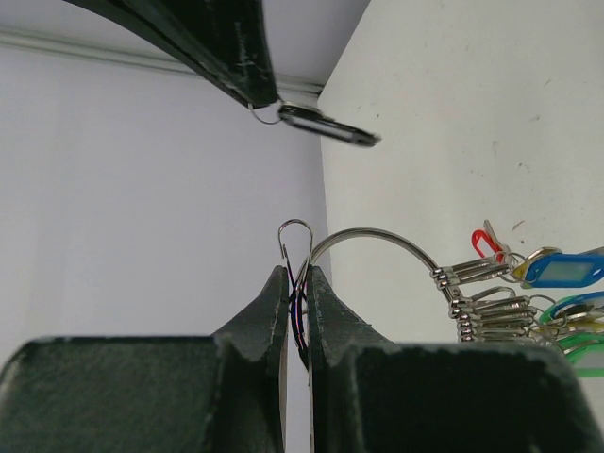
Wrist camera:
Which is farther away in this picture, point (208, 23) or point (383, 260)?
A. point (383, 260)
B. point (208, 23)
A
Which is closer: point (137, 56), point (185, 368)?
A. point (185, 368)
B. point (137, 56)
A
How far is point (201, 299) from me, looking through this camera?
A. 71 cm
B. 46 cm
A
